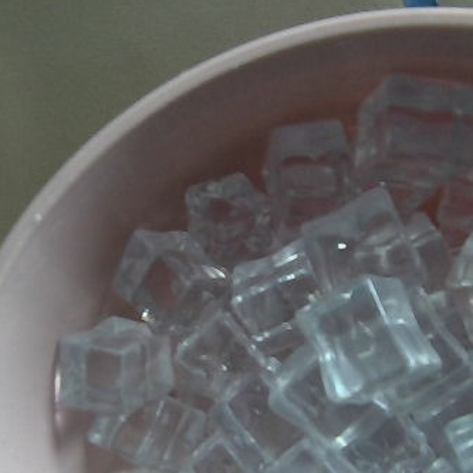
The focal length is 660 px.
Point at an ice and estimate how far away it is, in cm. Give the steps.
Pixel: (115, 364)
Endpoints: (58, 365), (171, 365)
Size in pixels = 171 - 58 = 113 px
Physical size ≈ 3.0 cm
Distance from the camera = focal length * physical size / size in pixels = 660 * 3.0 / 113 = 17.5 cm
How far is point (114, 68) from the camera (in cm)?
22.3
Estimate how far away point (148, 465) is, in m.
0.184
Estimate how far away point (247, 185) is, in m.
0.181
